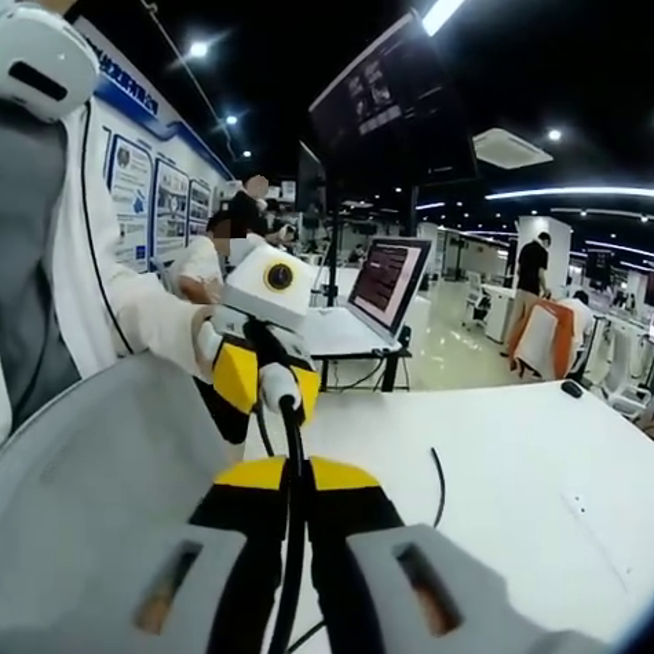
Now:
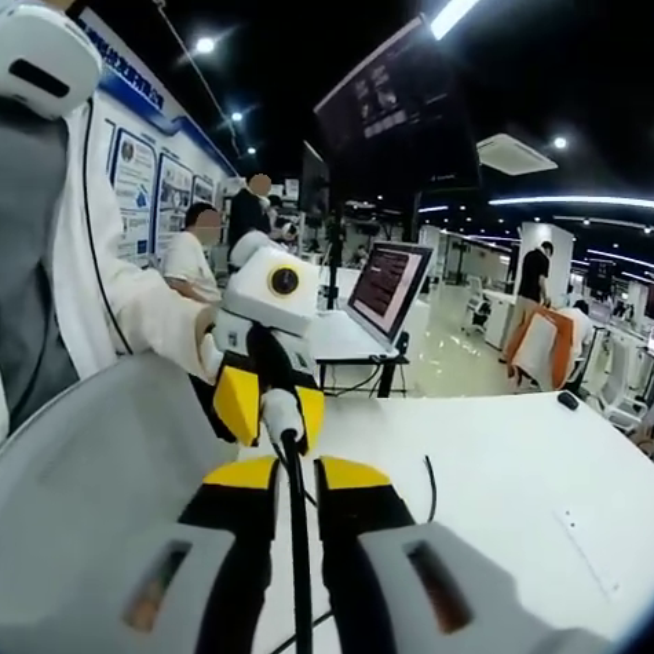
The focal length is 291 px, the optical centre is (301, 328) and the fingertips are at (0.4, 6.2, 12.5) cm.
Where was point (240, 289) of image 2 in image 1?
[236, 285]
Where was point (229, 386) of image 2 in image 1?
[228, 360]
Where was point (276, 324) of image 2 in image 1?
[271, 318]
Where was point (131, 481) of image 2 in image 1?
[135, 482]
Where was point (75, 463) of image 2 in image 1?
[77, 463]
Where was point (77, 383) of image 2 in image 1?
[79, 382]
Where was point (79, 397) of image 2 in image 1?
[80, 396]
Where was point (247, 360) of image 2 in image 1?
[245, 341]
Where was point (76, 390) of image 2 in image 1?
[77, 389]
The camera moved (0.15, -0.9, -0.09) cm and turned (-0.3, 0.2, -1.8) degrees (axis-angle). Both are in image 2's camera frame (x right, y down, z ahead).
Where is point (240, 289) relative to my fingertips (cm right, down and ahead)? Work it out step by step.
Match in image 1: (236, 285)
Lens distortion: too large to triangulate
Depth by eye ~ 23.4 cm
Right of the camera = (x - centre x) * depth / focal length = (240 - 301) * 23.4 / 291 = -4.9 cm
Down from the camera = (y - centre y) * depth / focal length = (289 - 328) * 23.4 / 291 = -3.1 cm
From the fingertips = (right, down, depth) - fingertips = (-4.9, -3.1, 23.4) - (0.4, 6.2, 12.5) = (-5.3, -9.3, 10.9) cm
Is that point where the fingertips would close? no
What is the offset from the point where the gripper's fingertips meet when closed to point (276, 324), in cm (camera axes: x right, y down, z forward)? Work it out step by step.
Match in image 1: (271, 318)
Lens distortion: small
With the camera's turn undone = (271, 318) rotated by (0.3, -0.2, 1.8) degrees = (270, 316)
Parallax in y = 316 - 324 = -8 px, too small to triangulate
Depth by eye ~ 25.1 cm
Right of the camera = (x - centre x) * depth / focal length = (276 - 301) * 25.1 / 291 = -2.2 cm
Down from the camera = (y - centre y) * depth / focal length = (324 - 328) * 25.1 / 291 = -0.3 cm
From the fingertips = (right, down, depth) - fingertips = (-2.2, -0.3, 25.1) - (0.4, 6.2, 12.5) = (-2.6, -6.5, 12.6) cm
Is that point where the fingertips would close? no
